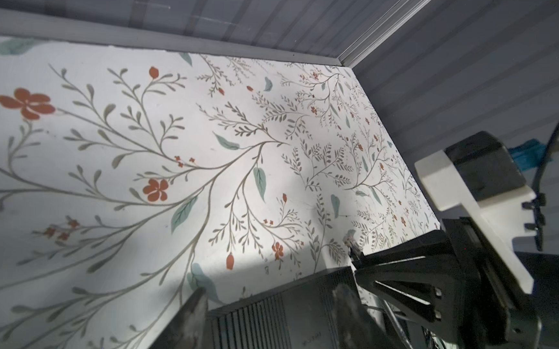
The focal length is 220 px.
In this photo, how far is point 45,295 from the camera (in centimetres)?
9.2

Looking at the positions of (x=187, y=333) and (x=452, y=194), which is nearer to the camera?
(x=187, y=333)

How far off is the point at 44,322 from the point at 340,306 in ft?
0.411

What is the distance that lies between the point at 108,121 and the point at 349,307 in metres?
0.165

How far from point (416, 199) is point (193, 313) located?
21.86 inches

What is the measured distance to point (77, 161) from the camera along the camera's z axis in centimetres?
11.7

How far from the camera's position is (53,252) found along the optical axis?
0.322 ft

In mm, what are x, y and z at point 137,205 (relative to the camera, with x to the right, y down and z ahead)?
(-86, 18, 129)

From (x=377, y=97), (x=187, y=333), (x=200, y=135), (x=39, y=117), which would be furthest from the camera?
(x=377, y=97)

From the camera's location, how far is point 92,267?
4.16 inches

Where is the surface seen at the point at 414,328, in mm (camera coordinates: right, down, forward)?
(143, 154, 239)

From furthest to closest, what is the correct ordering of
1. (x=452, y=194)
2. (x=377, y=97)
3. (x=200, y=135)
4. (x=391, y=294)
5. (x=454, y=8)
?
(x=377, y=97) → (x=454, y=8) → (x=391, y=294) → (x=200, y=135) → (x=452, y=194)

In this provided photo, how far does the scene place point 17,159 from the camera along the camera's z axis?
3.97 inches

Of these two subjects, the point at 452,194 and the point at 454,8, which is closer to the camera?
the point at 452,194

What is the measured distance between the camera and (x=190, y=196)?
0.154 metres

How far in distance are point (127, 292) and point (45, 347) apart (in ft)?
0.103

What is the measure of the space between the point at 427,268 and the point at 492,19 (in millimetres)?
549

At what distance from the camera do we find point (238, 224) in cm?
17.2

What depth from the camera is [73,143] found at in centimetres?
11.9

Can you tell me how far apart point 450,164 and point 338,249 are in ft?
0.464

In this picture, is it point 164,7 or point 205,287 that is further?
point 164,7

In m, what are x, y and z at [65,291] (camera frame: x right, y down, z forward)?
(-0.099, 0.050, 0.097)

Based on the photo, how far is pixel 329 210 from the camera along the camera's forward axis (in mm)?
264
